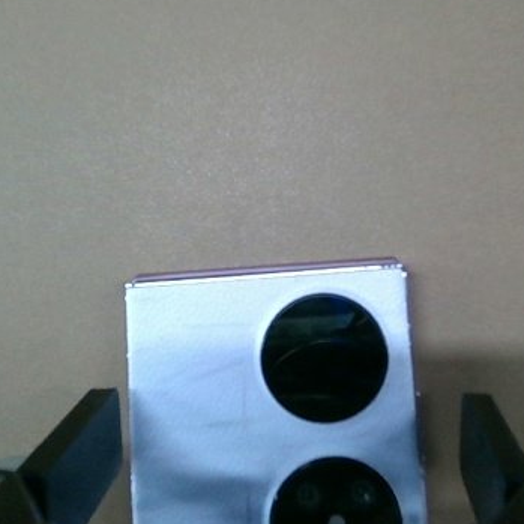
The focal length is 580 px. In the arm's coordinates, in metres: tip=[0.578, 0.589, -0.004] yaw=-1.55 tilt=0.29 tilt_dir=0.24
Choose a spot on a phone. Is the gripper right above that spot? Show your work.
Phone: at (275, 445)
Where the gripper would land: (295, 407)
Offset right in the image ≈ -0.002 m
Offset up in the image ≈ -0.006 m
Image right, in the arm's axes = (cos(yaw), sin(yaw)) = (cos(-1.55), sin(-1.55)) = (0.021, -1.000)
Image up, in the arm's axes = (-sin(yaw), cos(yaw)) = (1.000, 0.021)
Move = offset right · image right + offset up · image up = -0.002 · (0.021, -1.000) + (-0.006) · (1.000, 0.021) = (-0.006, 0.002) m
Goal = tip + move = (0.578, 0.589) + (-0.006, 0.002) = (0.572, 0.591) m
Length of the move = √((-0.006)² + 0.002²) = 0.006 m
Lined up (within 0.02 m)? 0.006 < 0.02, so yes
